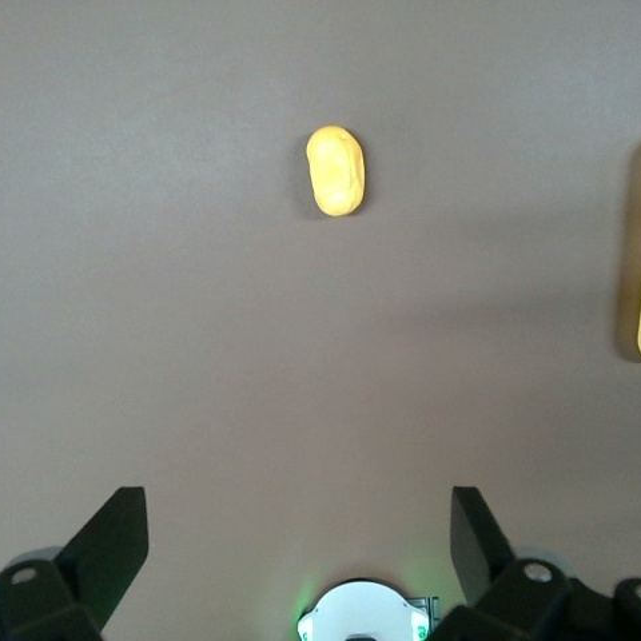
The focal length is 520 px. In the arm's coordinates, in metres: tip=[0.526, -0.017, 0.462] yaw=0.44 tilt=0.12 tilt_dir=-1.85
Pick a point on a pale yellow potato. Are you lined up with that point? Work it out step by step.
Pale yellow potato: pixel (335, 156)
Where the gripper would land: (355, 308)
Error right in the picture ≈ -0.016 m
Error up in the picture ≈ 0.163 m
Picture right, in the arm's axes = (cos(yaw), sin(yaw)) = (cos(0.44), sin(0.44)) = (0.905, 0.426)
Picture up, in the arm's axes = (-sin(yaw), cos(yaw)) = (-0.426, 0.905)
Move = error right · picture right + error up · picture up = -0.016 · (0.905, 0.426) + 0.163 · (-0.426, 0.905) = (-0.084, 0.141) m
Goal = tip + move = (0.526, -0.017) + (-0.084, 0.141) = (0.442, 0.124) m
Length of the move = √((-0.084)² + 0.141²) = 0.164 m
Lined up (within 0.02 m)? 0.164 ≥ 0.02, so no
